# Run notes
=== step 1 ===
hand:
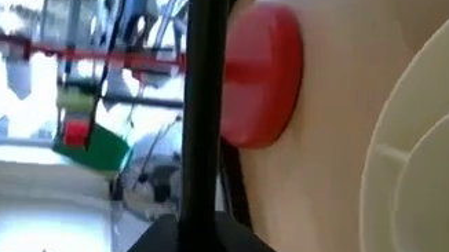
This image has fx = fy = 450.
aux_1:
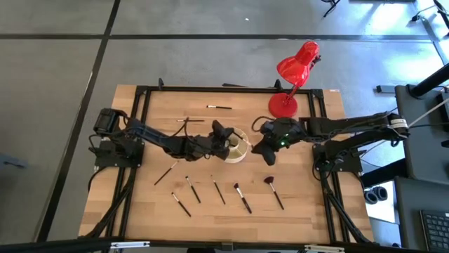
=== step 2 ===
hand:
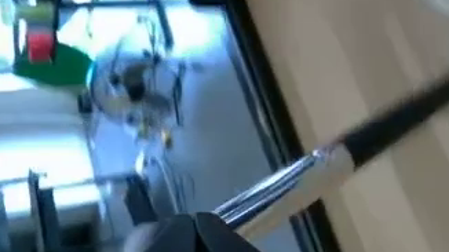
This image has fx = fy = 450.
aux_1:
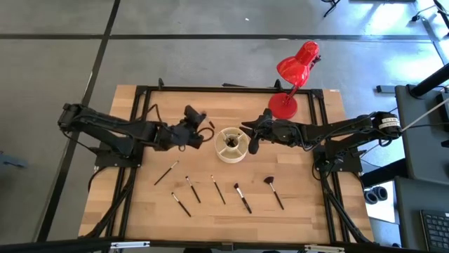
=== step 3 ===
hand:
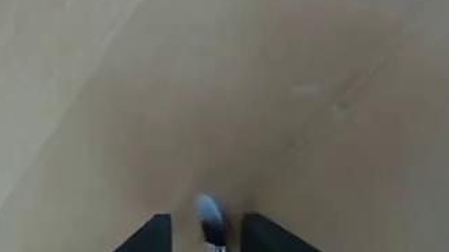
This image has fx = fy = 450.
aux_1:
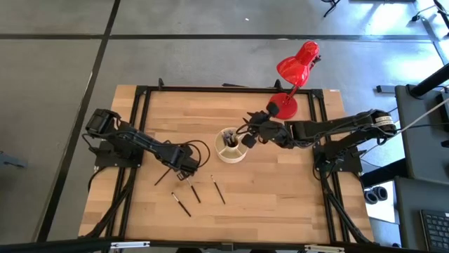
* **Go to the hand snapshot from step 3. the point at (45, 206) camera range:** 11.2 cm
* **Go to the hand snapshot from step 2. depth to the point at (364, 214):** 41.8 cm
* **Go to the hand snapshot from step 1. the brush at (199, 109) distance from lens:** 9.1 cm
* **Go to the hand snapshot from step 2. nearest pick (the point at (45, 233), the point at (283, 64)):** the point at (283, 64)
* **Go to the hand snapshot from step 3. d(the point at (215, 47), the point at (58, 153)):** 4.7 cm
